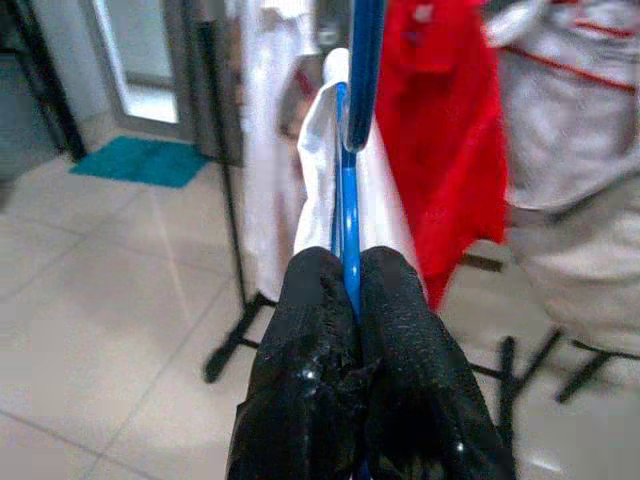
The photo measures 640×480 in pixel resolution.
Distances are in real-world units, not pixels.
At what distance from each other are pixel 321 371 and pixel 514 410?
916mm

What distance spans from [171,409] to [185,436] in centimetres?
6.8

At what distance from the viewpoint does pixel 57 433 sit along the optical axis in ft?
2.672

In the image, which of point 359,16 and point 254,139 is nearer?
point 359,16

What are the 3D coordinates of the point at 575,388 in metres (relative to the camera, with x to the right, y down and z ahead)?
(0.525, 0.318, 0.823)

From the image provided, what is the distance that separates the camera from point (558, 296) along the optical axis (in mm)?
529

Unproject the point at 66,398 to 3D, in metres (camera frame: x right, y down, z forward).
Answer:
(-0.550, 0.356, 0.862)

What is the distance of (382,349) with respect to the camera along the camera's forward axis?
0.063 m

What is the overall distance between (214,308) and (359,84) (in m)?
1.007

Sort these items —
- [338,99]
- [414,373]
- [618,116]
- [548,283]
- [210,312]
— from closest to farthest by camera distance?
[414,373]
[338,99]
[618,116]
[548,283]
[210,312]

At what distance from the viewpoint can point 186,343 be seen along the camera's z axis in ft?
3.102

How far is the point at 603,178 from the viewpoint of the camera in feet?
1.357

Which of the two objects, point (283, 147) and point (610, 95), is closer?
point (610, 95)

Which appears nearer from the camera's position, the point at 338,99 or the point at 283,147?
the point at 338,99

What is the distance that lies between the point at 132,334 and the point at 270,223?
552mm

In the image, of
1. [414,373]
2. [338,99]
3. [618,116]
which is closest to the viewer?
[414,373]

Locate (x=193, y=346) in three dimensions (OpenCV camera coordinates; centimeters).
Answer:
(-29.8, 26.3, 93.9)

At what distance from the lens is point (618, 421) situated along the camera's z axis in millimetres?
814

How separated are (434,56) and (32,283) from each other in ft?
3.839

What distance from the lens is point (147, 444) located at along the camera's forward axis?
2.596 feet

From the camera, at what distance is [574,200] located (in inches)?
17.63

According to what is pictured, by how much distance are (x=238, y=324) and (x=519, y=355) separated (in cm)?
65.3

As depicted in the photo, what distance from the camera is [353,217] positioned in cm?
9.7
